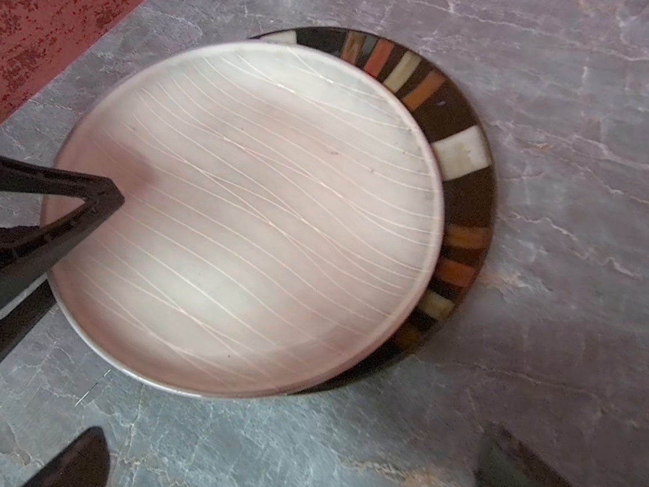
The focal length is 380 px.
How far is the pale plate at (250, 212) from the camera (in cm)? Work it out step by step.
Physical size ≈ 19.4 cm
Edges: (241, 397), (256, 40)
Size in the image = √((256 - 241)² + (397 - 40)²) = 357 px
Distance from the camera = focal length · physical size / size in the image = 380 · 19.4 / 357 = 20.6 cm
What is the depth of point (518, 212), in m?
0.21
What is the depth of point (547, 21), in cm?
26.3
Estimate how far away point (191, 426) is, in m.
0.20
